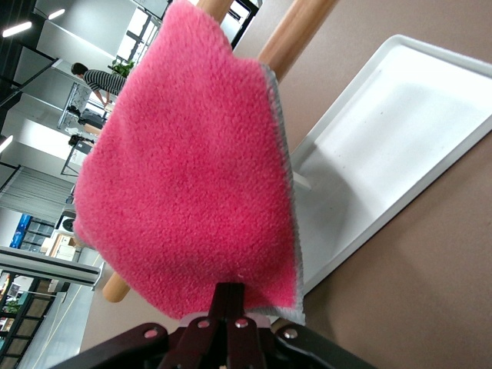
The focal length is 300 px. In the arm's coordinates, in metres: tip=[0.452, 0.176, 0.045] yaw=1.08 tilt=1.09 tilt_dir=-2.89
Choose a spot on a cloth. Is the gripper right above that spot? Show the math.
Cloth: pixel (191, 177)
Going straight down, the gripper lands at: (229, 300)
Gap right in the picture ≈ 0.035 m (measured in the arm's xy plane; from this camera angle, the point appears left of the landing spot)
Gap up in the picture ≈ 0.043 m
Picture right, in the arm's axes = (cos(yaw), sin(yaw)) = (cos(1.08), sin(1.08)) = (0.471, 0.882)
Picture up, in the arm's axes = (-sin(yaw), cos(yaw)) = (-0.882, 0.471)
Move = gap right × picture right + gap up × picture up = 0.035 × (0.471, 0.882) + 0.043 × (-0.882, 0.471) = (-0.021, 0.051) m
Goal = tip + move = (0.452, 0.176) + (-0.021, 0.051) = (0.431, 0.227) m
Distance to move = √((-0.021)² + 0.051²) = 0.055 m
Lined up (within 0.02 m)? 0.055 ≥ 0.02, so no
